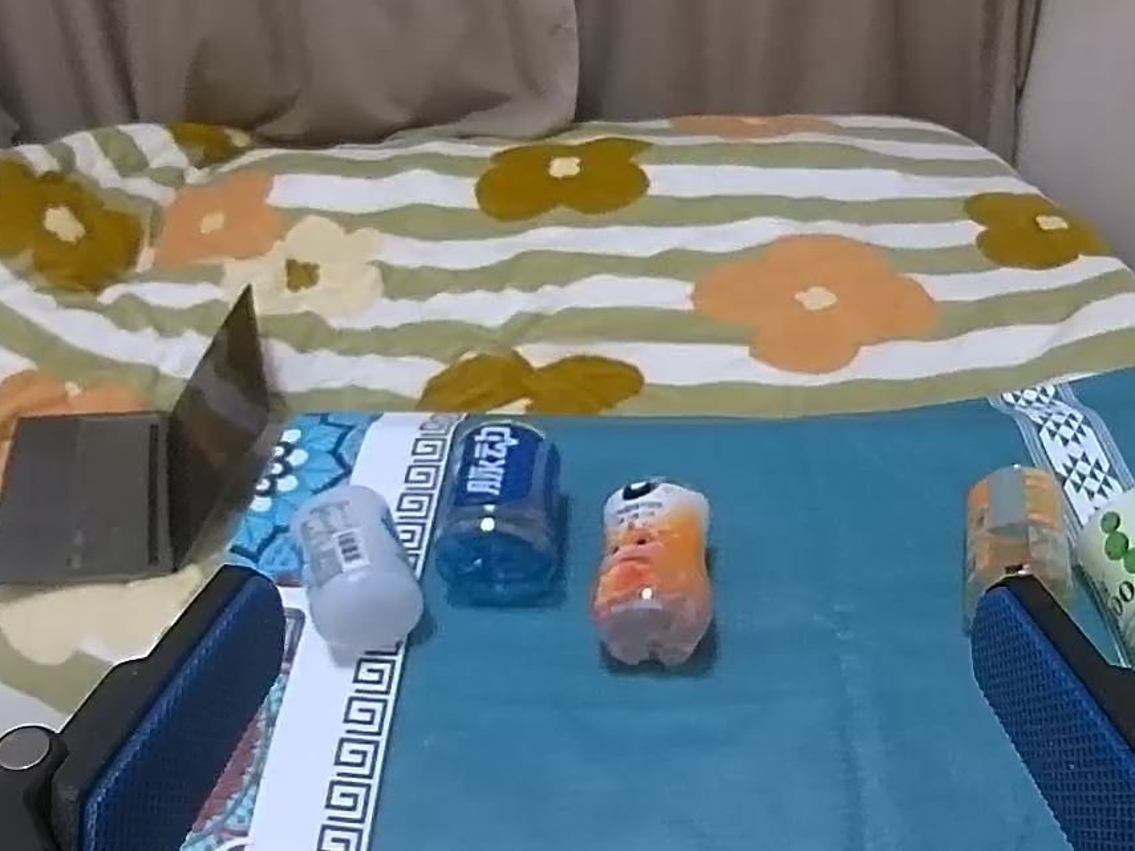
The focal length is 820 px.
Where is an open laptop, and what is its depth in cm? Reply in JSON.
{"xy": [134, 479], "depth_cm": 75.9}
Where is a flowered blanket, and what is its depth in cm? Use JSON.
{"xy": [584, 246], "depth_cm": 107.1}
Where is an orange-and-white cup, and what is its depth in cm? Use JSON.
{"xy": [656, 576], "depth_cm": 37.1}
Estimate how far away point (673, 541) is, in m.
0.393
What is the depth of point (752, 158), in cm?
124.5
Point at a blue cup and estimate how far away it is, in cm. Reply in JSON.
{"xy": [502, 511], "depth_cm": 40.4}
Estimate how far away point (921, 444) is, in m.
0.514
